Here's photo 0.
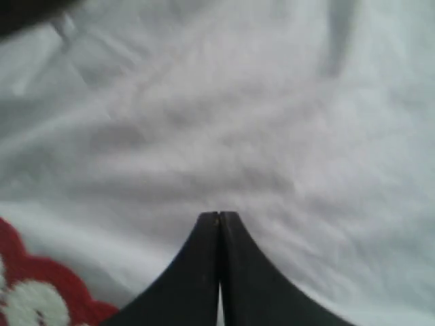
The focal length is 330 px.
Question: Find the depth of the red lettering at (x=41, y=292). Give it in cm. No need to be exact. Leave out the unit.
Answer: 16

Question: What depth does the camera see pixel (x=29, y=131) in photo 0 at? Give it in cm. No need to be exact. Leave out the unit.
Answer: 18

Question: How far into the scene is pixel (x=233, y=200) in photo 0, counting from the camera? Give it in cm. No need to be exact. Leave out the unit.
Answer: 17

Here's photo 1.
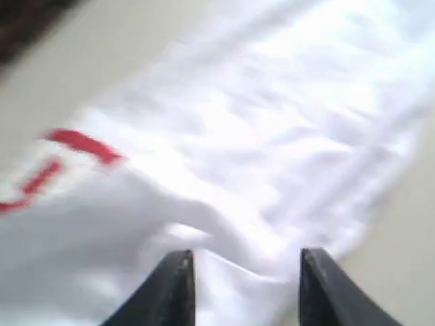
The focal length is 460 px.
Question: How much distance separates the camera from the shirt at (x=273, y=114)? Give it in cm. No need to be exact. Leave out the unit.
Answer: 31

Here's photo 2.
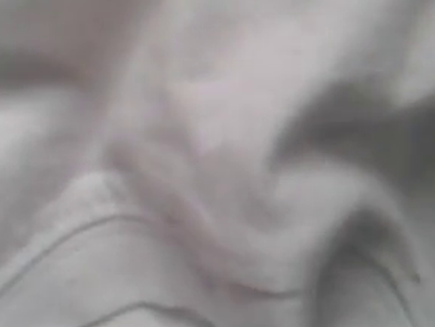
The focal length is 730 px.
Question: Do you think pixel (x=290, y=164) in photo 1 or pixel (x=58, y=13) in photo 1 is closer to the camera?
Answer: pixel (x=290, y=164) in photo 1

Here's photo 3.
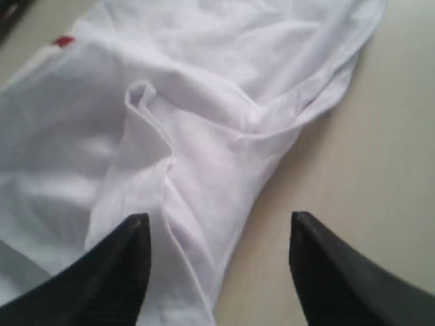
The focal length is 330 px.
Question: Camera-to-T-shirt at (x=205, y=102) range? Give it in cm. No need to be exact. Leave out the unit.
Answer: 20

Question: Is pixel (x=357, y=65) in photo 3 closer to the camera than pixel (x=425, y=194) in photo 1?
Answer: yes

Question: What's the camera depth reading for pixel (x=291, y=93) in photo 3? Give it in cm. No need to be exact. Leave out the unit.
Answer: 22

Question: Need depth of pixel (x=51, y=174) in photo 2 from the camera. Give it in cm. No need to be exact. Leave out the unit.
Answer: 13

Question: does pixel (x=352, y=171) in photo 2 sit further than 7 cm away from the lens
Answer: yes

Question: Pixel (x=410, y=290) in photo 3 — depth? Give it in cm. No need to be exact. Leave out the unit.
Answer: 7

